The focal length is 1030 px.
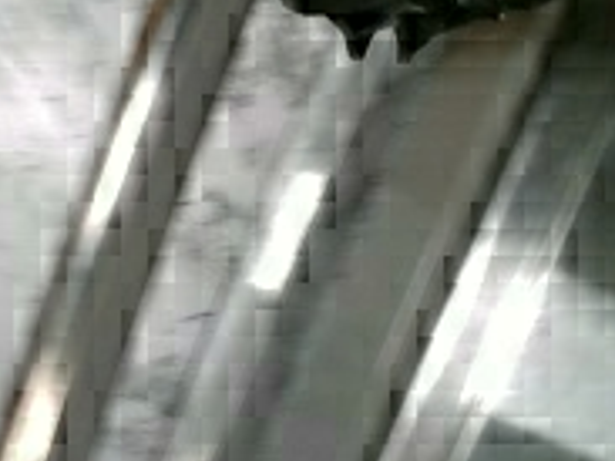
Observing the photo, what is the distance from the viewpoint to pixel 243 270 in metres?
0.373

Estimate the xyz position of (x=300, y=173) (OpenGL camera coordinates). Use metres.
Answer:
(-0.002, 0.020, -0.355)

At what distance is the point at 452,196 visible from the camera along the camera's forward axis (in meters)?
0.191

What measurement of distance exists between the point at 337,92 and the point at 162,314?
0.105 metres

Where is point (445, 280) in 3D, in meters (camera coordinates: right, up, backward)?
(0.025, -0.009, -0.190)

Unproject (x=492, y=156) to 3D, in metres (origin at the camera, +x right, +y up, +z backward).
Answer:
(0.033, 0.013, -0.188)

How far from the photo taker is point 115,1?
38.0cm

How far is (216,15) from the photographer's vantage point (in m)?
0.166

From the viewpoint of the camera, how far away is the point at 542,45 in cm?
19.2

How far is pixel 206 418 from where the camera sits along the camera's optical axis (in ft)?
1.211

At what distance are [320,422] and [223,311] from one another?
0.184m

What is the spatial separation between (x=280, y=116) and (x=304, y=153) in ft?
0.063

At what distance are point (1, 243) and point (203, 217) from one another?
78 mm

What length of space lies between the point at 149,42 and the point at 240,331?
203 mm

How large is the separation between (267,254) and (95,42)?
0.106m

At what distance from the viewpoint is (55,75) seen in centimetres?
38.1

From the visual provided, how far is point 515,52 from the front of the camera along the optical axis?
0.627ft

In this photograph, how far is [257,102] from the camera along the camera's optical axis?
0.382 meters
